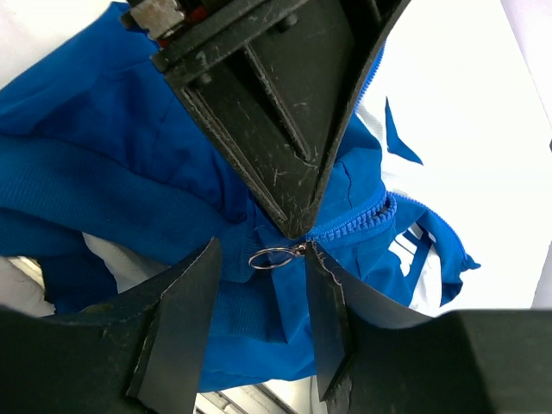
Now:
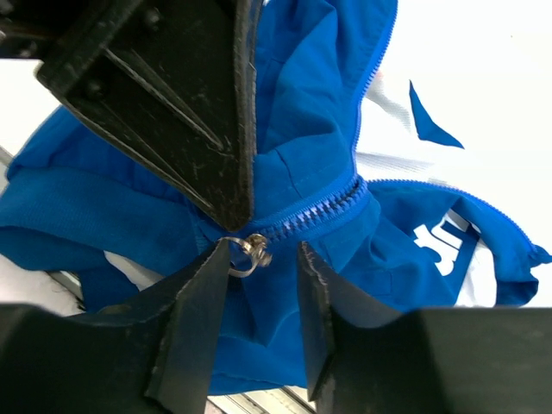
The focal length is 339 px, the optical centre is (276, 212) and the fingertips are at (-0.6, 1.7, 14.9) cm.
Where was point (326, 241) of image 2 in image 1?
[359, 248]
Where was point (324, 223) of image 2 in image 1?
[362, 232]
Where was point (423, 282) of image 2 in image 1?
[391, 283]
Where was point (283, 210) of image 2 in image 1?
[335, 219]
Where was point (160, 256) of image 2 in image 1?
[168, 247]
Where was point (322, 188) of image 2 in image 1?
[366, 200]
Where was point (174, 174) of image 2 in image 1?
[257, 179]
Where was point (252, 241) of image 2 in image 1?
[297, 248]
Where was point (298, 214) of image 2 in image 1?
[347, 223]
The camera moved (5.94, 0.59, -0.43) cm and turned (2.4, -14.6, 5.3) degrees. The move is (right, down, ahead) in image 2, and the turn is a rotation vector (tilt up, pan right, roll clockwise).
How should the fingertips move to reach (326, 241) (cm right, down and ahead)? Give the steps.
Same point in image 1: (359, 248)
Lens distortion: small
Without the rotation = (359, 248) rotated by (-2.4, 14.6, -5.3) degrees = (464, 254)
Parallax in x = 464 − 326 = 138 px
Pixels from centre = 464 − 276 = 188 px
Depth = (focal length × move right − pixels from centre × move ahead) ÷ parallax = (339 × 5.94 − 188 × (-0.43)) ÷ 138 = (2013.66 − (-80.84)) ÷ 138 = 2094.5 ÷ 138 = 15.2 cm
Right of the camera = (x − centre x) × depth ÷ focal length = (326 − 276) × 15.2 ÷ 339 = 2.2 cm
Down from the camera = (y − centre y) × depth ÷ focal length = (241 − 212) × 15.2 ÷ 339 = 1.3 cm
From the fingertips = (right, down, depth) − fingertips = (2.2, 1.3, 15.2) − (-0.6, 1.7, 14.9) = (2.8, -0.4, 0.3) cm
Between the fingers? maybe
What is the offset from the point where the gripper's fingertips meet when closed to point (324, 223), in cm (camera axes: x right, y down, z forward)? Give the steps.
Same point in image 1: (362, 232)
Lens distortion: small
Without the rotation = (362, 232) rotated by (-2.4, 14.6, -5.3) degrees = (465, 236)
Parallax in x = 465 − 324 = 141 px
Pixels from centre = 465 − 276 = 189 px
Depth = (focal length × move right − pixels from centre × move ahead) ÷ parallax = (339 × 5.94 − 189 × (-0.43)) ÷ 141 = (2013.66 − (-81.27)) ÷ 141 = 2094.93 ÷ 141 = 14.9 cm
Right of the camera = (x − centre x) × depth ÷ focal length = (324 − 276) × 14.9 ÷ 339 = 2.1 cm
Down from the camera = (y − centre y) × depth ÷ focal length = (223 − 212) × 14.9 ÷ 339 = 0.5 cm
From the fingertips = (right, down, depth) − fingertips = (2.1, 0.5, 14.9) − (-0.6, 1.7, 14.9) = (2.7, -1.2, 0.0) cm
Between the fingers? maybe
